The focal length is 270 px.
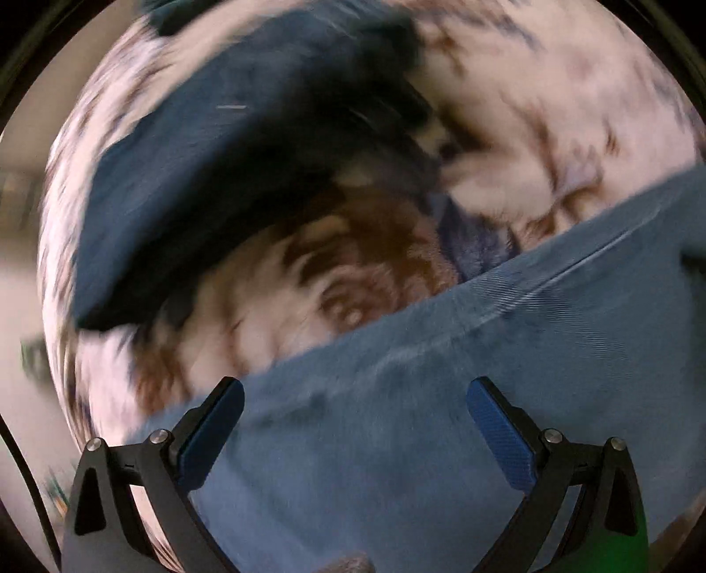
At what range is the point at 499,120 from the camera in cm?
17.7
